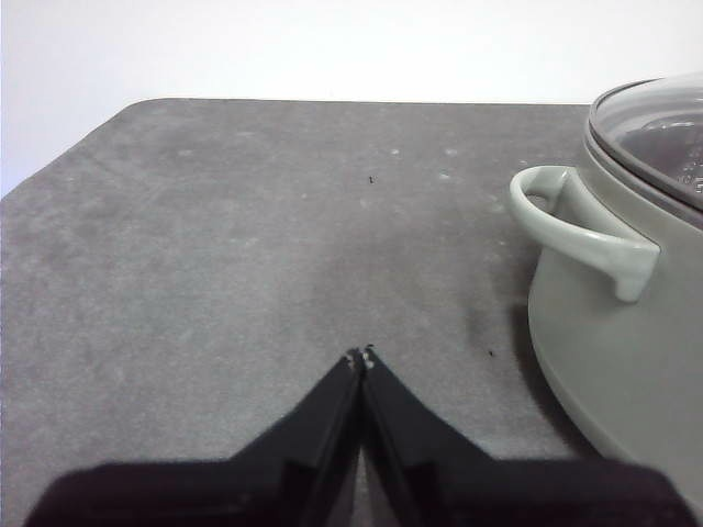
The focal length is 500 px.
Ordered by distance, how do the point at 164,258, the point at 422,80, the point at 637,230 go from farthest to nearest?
the point at 422,80 > the point at 164,258 > the point at 637,230

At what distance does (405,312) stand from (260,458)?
25.9cm

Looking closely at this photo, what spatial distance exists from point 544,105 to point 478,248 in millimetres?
427

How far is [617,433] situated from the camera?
208 mm

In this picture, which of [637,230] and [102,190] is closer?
[637,230]

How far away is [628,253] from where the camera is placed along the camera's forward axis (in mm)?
176

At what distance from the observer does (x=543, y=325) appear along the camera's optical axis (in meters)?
0.25

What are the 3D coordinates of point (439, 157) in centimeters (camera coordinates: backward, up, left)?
(-56.0, 12.0, -9.0)

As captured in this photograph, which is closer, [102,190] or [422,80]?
[102,190]

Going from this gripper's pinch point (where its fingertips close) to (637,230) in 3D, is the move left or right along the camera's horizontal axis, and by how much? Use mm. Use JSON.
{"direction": "right", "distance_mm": 100}

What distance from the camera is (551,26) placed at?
693 millimetres

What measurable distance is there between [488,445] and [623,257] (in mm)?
120

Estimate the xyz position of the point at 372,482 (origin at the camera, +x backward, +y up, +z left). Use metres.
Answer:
(-0.104, -0.045, -0.003)

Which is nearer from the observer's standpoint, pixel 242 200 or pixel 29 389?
pixel 29 389

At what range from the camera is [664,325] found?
17.8cm

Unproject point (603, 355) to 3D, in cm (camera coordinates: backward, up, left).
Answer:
(-20.7, -3.8, -10.0)

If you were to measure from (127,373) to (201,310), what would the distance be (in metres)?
0.06

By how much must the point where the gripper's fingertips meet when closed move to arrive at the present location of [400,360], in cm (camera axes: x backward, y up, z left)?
(-17.2, -2.8, -2.3)

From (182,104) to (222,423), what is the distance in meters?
0.58

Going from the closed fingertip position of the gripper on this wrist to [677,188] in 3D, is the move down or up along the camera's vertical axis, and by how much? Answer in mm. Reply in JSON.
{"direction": "up", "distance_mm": 55}

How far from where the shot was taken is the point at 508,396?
0.27 m

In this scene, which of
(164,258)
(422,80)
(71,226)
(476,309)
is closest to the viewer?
(476,309)

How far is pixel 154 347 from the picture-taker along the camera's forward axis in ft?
0.99

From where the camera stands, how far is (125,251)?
0.39m

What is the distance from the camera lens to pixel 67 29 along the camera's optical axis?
69.0cm

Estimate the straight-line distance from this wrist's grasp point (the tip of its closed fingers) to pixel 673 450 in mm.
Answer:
138

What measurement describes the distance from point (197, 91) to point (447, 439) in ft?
2.46
